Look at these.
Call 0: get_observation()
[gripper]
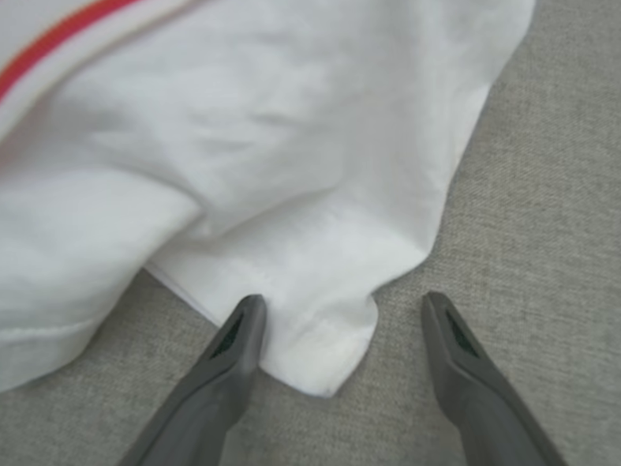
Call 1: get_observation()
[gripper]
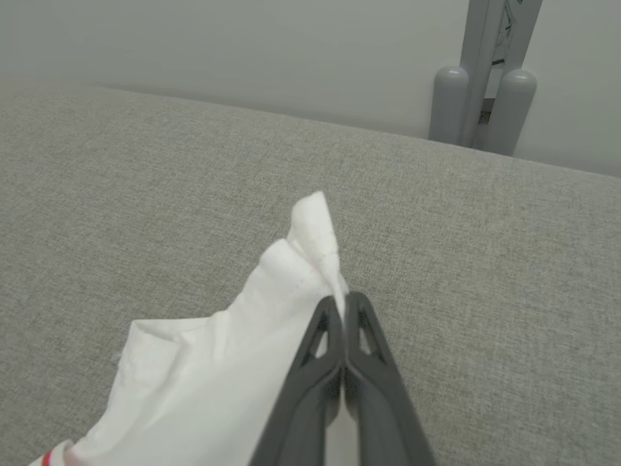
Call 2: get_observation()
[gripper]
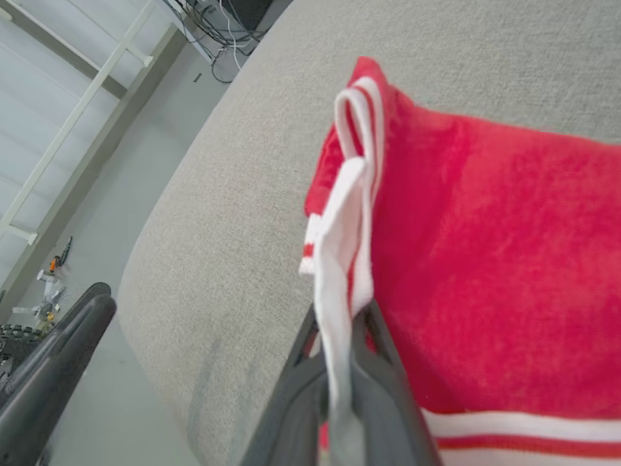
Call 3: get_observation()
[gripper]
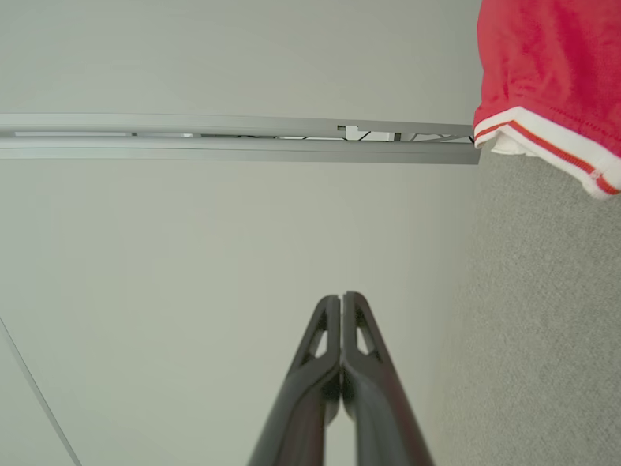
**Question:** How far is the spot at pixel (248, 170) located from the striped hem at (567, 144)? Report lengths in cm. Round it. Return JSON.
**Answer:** {"answer_cm": 61}

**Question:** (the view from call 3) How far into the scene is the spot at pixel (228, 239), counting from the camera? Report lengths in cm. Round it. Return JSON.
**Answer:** {"answer_cm": 78}

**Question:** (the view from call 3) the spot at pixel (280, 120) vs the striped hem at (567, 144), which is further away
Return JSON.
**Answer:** {"answer": "spot at pixel (280, 120)"}

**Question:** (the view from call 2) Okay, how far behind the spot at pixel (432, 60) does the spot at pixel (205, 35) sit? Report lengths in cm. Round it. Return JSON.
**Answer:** {"answer_cm": 142}

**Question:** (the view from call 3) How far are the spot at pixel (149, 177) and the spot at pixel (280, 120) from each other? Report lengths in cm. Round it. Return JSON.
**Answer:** {"answer_cm": 26}

